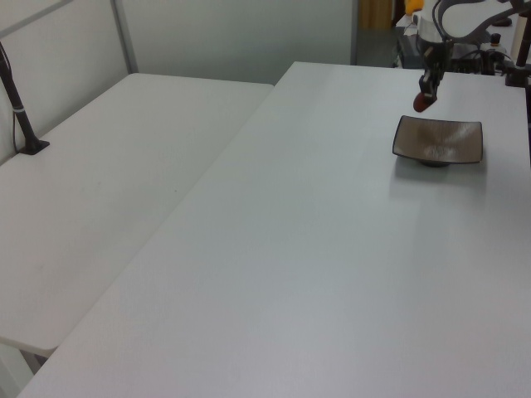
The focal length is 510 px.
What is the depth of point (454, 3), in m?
1.000
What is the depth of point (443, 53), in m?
1.185
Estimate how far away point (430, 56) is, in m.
1.198
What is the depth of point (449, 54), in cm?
119.4
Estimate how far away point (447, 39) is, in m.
1.145
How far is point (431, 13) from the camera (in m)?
1.128
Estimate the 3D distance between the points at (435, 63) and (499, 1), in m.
0.264
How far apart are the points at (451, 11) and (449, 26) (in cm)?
3.1
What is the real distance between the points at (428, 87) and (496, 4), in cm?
29.9
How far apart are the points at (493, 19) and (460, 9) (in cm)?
6.5
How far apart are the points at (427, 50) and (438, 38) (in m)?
0.045
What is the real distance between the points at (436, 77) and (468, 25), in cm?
25.0
